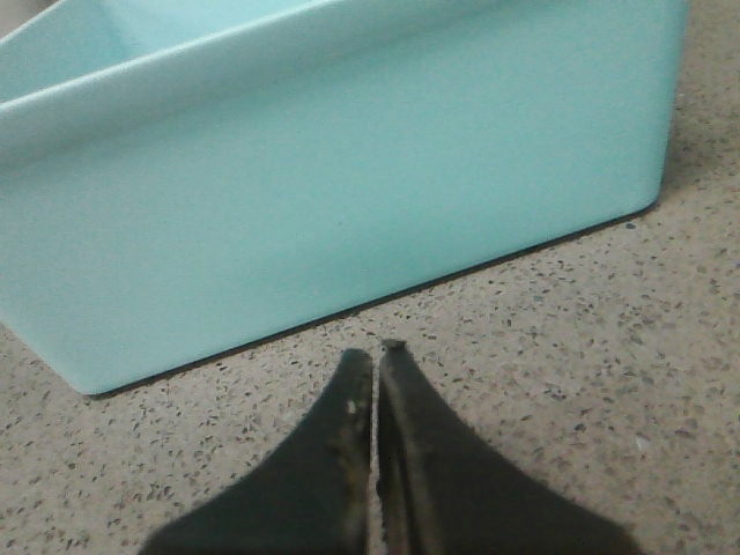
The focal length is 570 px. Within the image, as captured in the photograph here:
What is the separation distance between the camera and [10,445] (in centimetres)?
19.2

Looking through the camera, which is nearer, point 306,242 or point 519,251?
point 306,242

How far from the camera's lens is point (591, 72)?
0.531 feet

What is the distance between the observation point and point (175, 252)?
16.7cm

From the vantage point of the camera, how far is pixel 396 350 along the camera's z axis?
0.371 feet

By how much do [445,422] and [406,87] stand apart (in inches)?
3.82

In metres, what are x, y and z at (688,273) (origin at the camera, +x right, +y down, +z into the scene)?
(0.102, 0.006, 0.185)

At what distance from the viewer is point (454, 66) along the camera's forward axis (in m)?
0.151

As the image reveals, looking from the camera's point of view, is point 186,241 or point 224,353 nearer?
point 186,241

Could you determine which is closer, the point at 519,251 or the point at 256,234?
the point at 256,234

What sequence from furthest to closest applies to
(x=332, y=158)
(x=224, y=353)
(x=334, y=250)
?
(x=224, y=353) → (x=334, y=250) → (x=332, y=158)

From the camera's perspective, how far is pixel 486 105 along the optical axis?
161mm

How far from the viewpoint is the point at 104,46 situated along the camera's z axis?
350mm

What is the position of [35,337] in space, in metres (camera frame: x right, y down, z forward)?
(-0.102, 0.025, 0.175)

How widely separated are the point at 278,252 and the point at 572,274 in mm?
100

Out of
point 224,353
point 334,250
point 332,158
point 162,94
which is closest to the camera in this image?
point 162,94

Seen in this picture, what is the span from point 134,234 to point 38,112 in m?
0.039

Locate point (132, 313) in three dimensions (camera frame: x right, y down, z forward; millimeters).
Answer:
(-74, 18, 178)

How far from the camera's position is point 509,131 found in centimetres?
16.8

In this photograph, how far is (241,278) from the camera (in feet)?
0.587

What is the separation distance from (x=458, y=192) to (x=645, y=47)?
0.213ft

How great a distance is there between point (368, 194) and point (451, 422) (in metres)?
0.097

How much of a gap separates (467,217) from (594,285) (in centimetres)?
4.8
